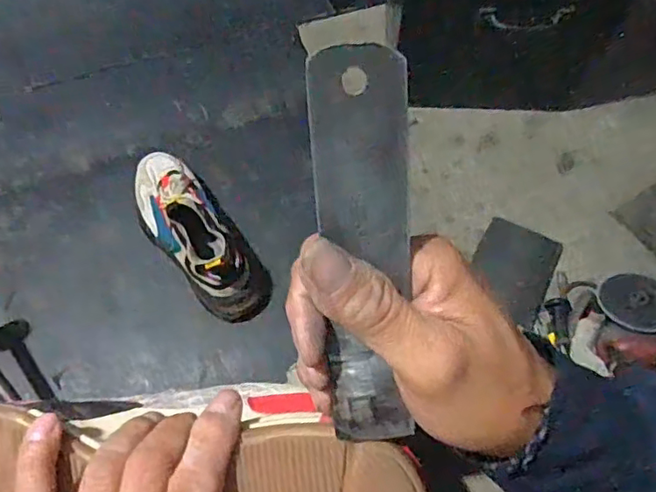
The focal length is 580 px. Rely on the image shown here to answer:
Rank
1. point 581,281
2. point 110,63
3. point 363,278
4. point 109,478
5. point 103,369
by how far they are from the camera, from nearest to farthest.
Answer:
point 363,278 < point 109,478 < point 103,369 < point 581,281 < point 110,63

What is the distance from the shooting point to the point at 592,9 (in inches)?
41.81

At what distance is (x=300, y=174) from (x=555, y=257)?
1.376ft

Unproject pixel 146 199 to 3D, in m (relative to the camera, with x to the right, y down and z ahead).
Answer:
(-0.253, -0.065, 0.806)

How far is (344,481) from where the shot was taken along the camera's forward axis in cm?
24.7

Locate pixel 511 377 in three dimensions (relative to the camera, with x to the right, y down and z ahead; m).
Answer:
(0.068, 0.049, 0.215)

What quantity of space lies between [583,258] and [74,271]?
0.752 metres

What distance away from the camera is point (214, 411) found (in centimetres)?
25.4

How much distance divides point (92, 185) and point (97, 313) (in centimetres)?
21.0

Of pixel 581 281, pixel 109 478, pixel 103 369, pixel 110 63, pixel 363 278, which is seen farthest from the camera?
pixel 110 63

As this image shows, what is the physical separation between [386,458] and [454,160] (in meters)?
0.721

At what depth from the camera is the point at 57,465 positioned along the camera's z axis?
0.255 meters

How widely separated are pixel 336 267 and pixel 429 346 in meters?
0.043

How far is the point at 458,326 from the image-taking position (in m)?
0.210

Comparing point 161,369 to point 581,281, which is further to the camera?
point 581,281

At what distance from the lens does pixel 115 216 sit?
2.828 ft

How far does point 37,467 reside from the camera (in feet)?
0.807

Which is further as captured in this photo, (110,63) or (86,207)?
(110,63)

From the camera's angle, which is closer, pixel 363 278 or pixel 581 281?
pixel 363 278

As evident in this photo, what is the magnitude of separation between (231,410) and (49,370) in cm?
58.4

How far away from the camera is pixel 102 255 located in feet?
2.741

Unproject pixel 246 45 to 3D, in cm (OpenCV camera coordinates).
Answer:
(-13.8, -33.9, 97.6)

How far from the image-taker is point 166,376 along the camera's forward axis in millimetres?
752
